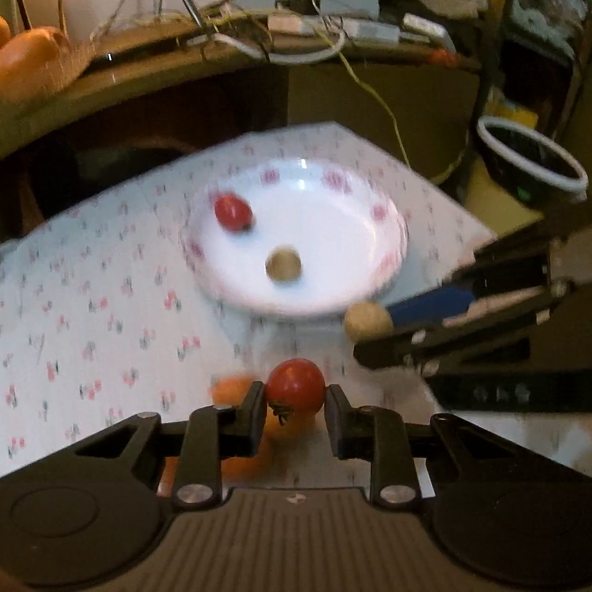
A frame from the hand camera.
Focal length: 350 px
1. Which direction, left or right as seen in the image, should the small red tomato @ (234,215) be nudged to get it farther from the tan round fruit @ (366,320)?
left
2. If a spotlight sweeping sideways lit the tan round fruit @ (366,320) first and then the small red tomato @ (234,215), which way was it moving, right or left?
left
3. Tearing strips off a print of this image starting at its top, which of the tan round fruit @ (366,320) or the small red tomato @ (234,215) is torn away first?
the small red tomato
